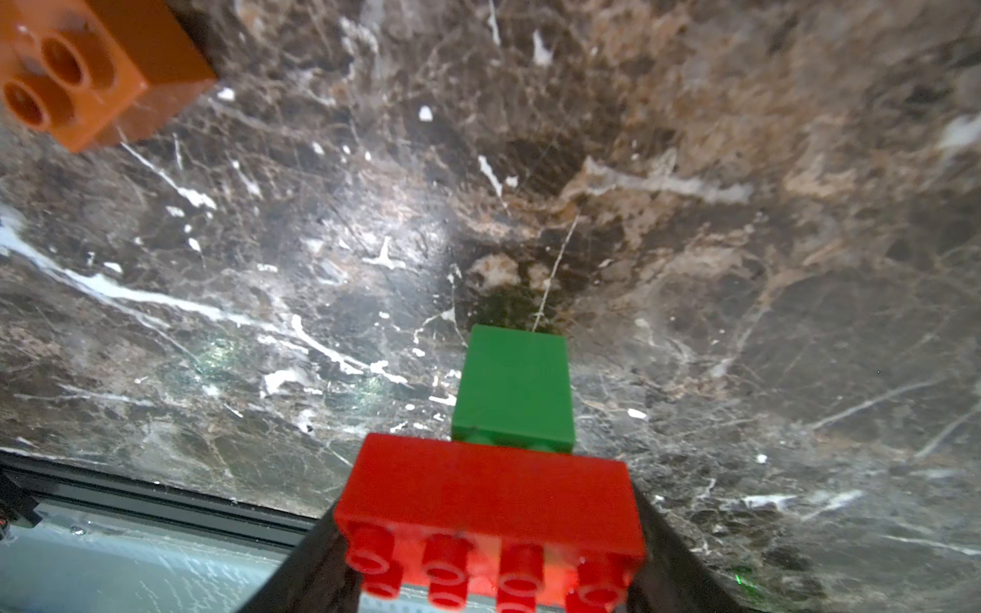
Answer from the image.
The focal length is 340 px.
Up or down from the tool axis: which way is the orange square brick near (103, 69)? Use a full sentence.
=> In gripper coordinates, the vertical direction toward the orange square brick near (103, 69) is up.
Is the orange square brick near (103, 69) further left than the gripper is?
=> yes
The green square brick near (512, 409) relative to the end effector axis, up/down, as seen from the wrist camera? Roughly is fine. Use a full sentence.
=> In the eye-in-hand camera, the up/down gap between the gripper's aim and the green square brick near (512, 409) is 1 inch up.
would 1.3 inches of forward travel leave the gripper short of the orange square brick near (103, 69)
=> no
